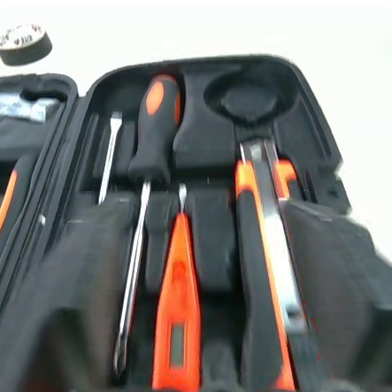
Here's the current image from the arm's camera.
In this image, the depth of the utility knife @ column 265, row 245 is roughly 150 mm.
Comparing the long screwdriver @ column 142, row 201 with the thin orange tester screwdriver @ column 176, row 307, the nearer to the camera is the thin orange tester screwdriver.
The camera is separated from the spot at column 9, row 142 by 210 mm.
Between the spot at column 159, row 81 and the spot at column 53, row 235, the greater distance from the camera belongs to the spot at column 159, row 81.
